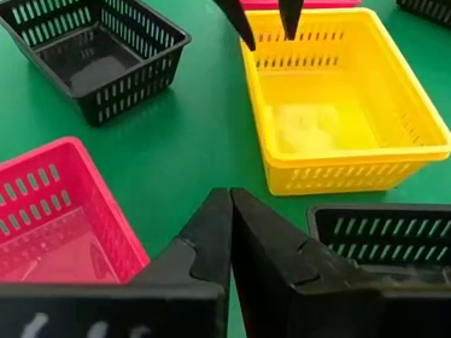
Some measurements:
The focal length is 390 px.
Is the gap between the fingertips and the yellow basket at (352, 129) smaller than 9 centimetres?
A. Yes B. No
B. No
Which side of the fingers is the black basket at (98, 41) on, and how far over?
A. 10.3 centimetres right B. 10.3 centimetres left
B. 10.3 centimetres left
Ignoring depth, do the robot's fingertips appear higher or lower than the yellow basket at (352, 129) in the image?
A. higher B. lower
B. lower
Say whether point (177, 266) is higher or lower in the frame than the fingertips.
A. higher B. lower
B. lower
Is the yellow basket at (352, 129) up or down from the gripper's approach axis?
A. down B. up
A. down
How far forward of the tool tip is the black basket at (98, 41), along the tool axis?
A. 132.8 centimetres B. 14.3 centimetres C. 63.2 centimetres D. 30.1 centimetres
D. 30.1 centimetres
